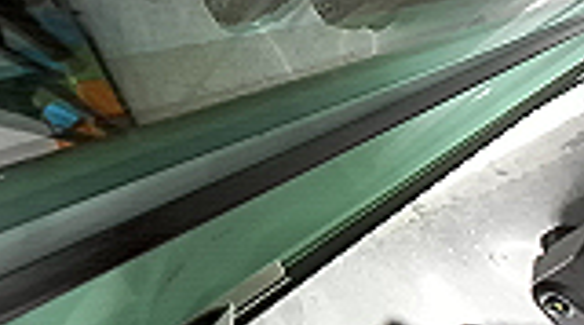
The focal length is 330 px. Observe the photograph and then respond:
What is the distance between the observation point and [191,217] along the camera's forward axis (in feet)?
0.483

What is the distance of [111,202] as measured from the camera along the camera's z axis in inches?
5.19

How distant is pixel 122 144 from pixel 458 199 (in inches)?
41.29

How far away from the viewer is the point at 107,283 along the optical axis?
0.467 ft

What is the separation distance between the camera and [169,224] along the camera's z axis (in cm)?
14.3

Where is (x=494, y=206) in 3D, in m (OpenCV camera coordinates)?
(0.584, 0.127, 0.945)

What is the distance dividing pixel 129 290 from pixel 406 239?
103.1cm

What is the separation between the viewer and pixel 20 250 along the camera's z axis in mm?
116

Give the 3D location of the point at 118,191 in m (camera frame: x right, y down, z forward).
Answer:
(-0.070, 0.012, 0.133)

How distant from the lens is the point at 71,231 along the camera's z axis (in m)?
0.125

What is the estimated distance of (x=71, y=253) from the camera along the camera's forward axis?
123 mm

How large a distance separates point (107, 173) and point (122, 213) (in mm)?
17

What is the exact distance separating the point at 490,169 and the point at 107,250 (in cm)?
106.0

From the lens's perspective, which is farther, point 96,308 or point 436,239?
point 436,239

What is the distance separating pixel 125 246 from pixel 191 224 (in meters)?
0.027

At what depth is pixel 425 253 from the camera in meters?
1.040

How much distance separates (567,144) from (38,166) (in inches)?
41.85

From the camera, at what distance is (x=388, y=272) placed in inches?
42.44

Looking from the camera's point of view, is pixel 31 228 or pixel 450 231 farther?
pixel 450 231

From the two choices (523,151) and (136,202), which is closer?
(136,202)

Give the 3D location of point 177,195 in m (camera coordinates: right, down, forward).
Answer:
(-0.051, 0.015, 0.146)
